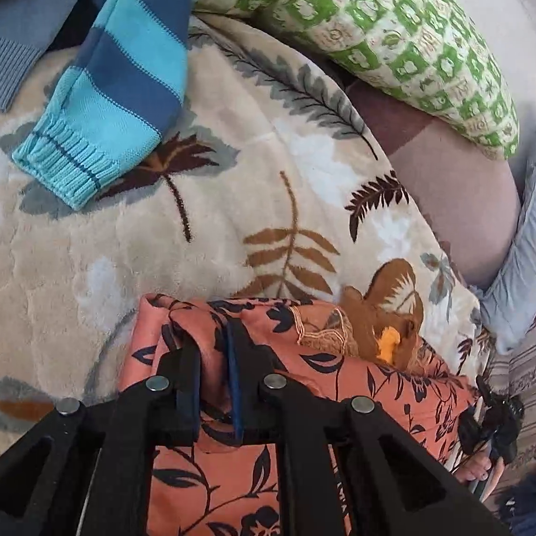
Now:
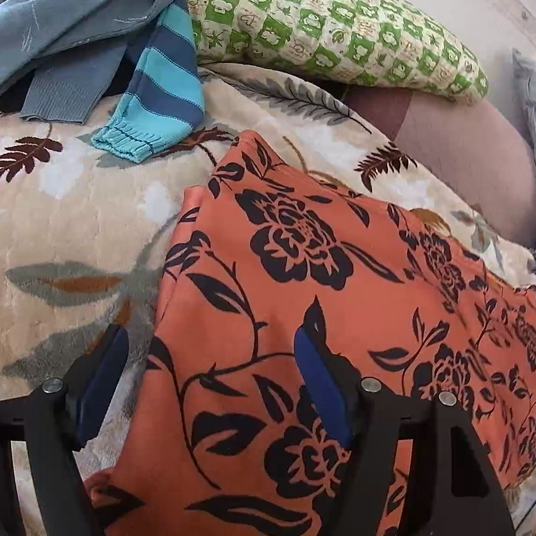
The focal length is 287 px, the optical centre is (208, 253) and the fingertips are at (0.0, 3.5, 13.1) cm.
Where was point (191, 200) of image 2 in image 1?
[147, 328]
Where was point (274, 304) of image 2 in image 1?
[226, 469]
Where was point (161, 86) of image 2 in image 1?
[127, 52]
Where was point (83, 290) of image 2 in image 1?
[32, 416]
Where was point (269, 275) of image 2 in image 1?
[223, 445]
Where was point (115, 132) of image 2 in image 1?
[46, 148]
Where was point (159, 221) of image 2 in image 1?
[107, 327]
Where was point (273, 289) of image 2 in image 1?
[228, 458]
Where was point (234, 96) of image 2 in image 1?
[229, 82]
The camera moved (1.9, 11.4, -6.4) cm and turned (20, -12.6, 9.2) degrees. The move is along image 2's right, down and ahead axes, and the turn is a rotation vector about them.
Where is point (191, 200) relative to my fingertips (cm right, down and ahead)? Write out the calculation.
Match in image 1: (147, 328)
Lens distortion: small
Without the rotation = (147, 328) rotated by (-20, 12.6, -9.2) degrees = (230, 454)
Shift in y = 454 - 200 = 254 px
Pixels from centre = 454 - 253 = 201 px
Depth = (focal length * move down - pixels from centre * move ahead) / shift = (287 * 11.4 - 201 * (-6.4)) / 254 = (3271.8 - (-1286.4)) / 254 = 4558.2 / 254 = 17.9 cm
Right of the camera = (x - centre x) * depth / focal length = (191 - 208) * 17.9 / 287 = -1.1 cm
Down from the camera = (y - centre y) * depth / focal length = (200 - 253) * 17.9 / 287 = -3.3 cm
From the fingertips = (right, down, depth) - fingertips = (-1.1, -3.3, 17.9) - (0.0, 3.5, 13.1) = (-1.1, -6.8, 4.8) cm
Would closing now pinch that exact spot? no
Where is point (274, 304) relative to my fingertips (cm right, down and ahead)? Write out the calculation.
Match in image 1: (226, 469)
Lens distortion: too large to triangulate
Estimated depth ~ 14.1 cm
Right of the camera = (x - centre x) * depth / focal length = (274 - 208) * 14.1 / 287 = 3.2 cm
Down from the camera = (y - centre y) * depth / focal length = (304 - 253) * 14.1 / 287 = 2.5 cm
From the fingertips = (right, down, depth) - fingertips = (3.2, 2.5, 14.1) - (0.0, 3.5, 13.1) = (3.2, -1.0, 1.0) cm
Would closing now pinch that exact spot? maybe
